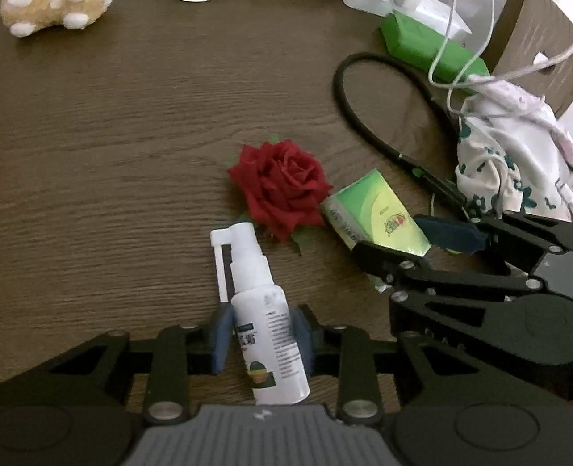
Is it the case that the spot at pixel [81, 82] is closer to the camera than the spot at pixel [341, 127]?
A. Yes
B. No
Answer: A.
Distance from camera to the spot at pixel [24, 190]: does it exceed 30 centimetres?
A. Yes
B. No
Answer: B.
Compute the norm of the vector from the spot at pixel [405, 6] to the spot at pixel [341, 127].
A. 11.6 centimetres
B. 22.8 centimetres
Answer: B.
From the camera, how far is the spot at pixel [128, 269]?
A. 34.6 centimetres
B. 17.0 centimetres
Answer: B.
